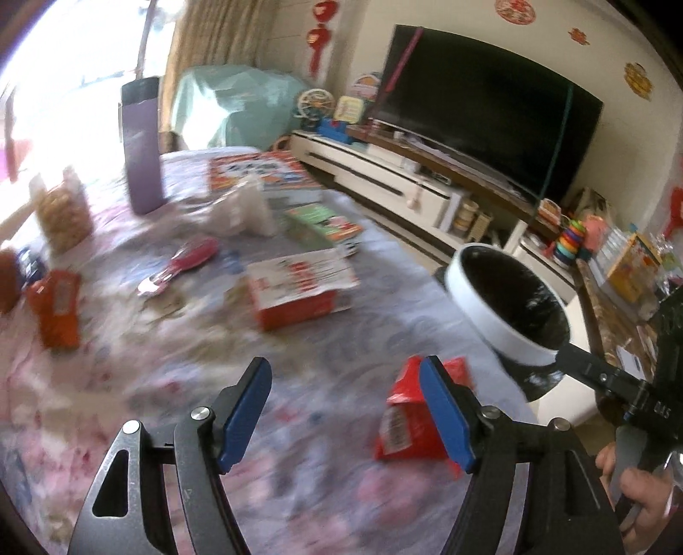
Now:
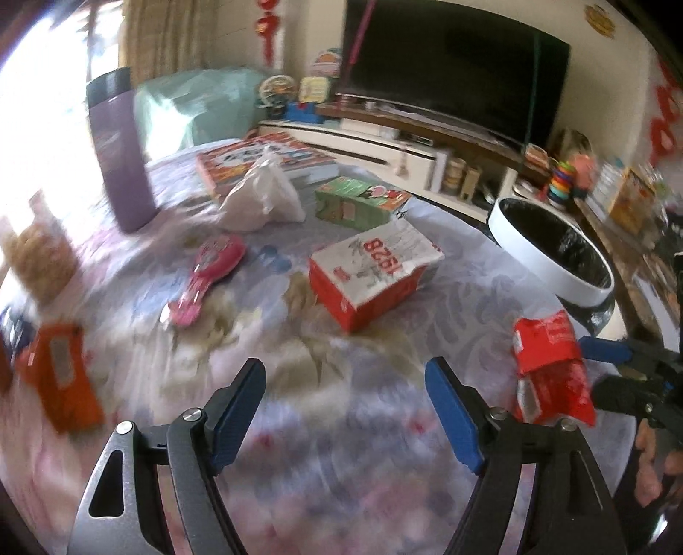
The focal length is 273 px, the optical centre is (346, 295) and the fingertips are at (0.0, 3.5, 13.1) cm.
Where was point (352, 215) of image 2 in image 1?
[307, 239]
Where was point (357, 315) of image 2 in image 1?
[264, 317]
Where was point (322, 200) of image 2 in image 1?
[290, 222]
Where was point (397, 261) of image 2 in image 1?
[315, 282]
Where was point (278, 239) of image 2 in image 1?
[245, 247]
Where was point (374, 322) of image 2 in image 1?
[286, 327]
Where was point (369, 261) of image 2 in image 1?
[290, 278]
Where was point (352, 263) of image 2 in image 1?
[276, 276]
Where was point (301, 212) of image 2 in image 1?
[270, 228]
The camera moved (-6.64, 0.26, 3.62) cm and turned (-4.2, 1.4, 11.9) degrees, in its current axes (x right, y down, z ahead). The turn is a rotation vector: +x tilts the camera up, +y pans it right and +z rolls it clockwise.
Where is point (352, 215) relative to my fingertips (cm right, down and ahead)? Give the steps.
Match in image 1: (307, 239)
Lens distortion: small
Corrected for the turn = (307, 239) rotated by (4.2, -1.4, -11.9) degrees = (286, 228)
Shift in x = 286 − 352 = -66 px
Pixels from centre = 286 − 346 = -60 px
Depth = (focal length × move right − pixels from centre × move ahead) ÷ shift = (273 × (-6.64) − (-60) × 3.62) ÷ (-66) = (-1812.72 − (-217.2)) ÷ (-66) = -1595.52 ÷ (-66) = 24.2 cm
Right of the camera ≈ 0.6 cm
Down from the camera ≈ -7.2 cm
Offset = (right, down, depth) − fingertips = (0.6, -7.2, 24.2) − (0.0, 3.5, 13.1) = (0.6, -10.7, 11.1) cm
Is that point where the fingertips would close? no
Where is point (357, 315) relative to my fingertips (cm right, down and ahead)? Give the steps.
Match in image 1: (264, 317)
Lens distortion: small
Corrected for the turn = (264, 317) rotated by (4.2, -1.4, -11.9) degrees = (261, 314)
Shift in x = 261 − 357 = -96 px
Pixels from centre = 261 − 346 = -85 px
Depth = (focal length × move right − pixels from centre × move ahead) ÷ shift = (273 × (-6.64) − (-85) × 3.62) ÷ (-96) = (-1812.72 − (-307.7)) ÷ (-96) = -1505.02 ÷ (-96) = 15.7 cm
Right of the camera = (x − centre x) × depth ÷ focal length = (357 − 346) × 15.7 ÷ 273 = 0.6 cm
Down from the camera = (y − centre y) × depth ÷ focal length = (315 − 295) × 15.7 ÷ 273 = 1.2 cm
Offset = (right, down, depth) − fingertips = (0.6, 1.2, 15.7) − (0.0, 3.5, 13.1) = (0.6, -2.3, 2.6) cm
Is that point where the fingertips would close? no
